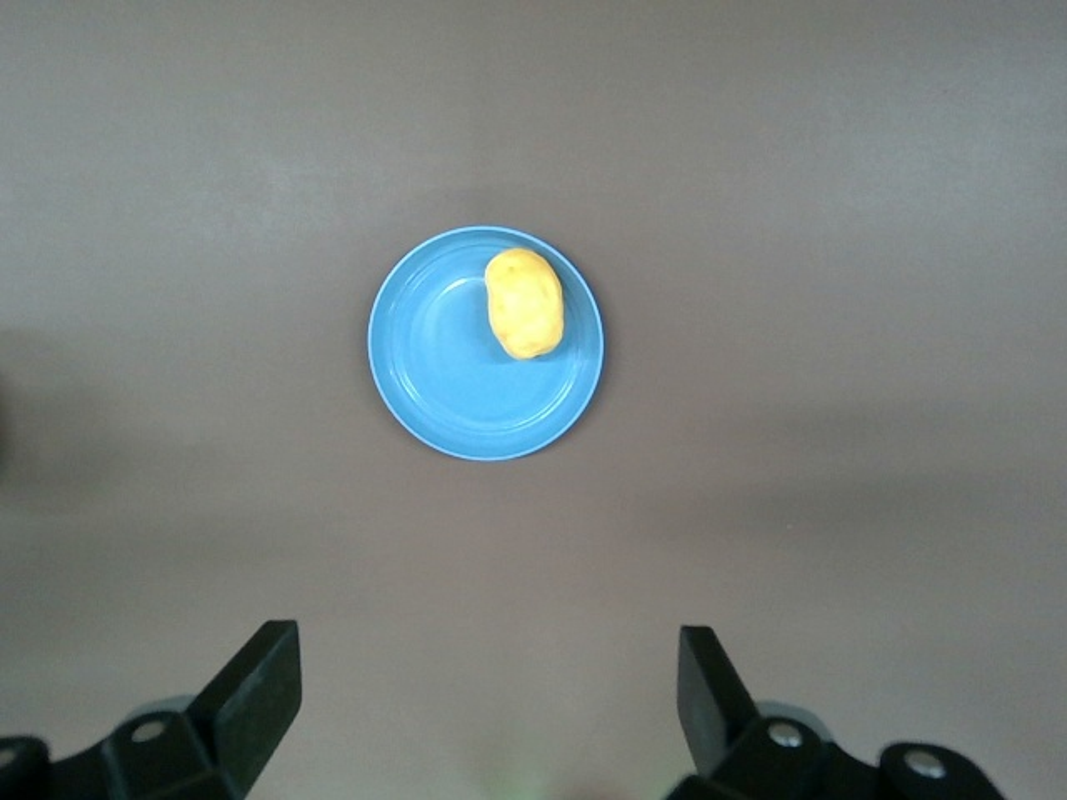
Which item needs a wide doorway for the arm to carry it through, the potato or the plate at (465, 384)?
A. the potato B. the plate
B.
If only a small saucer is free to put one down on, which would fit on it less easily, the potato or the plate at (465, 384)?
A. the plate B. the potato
A.
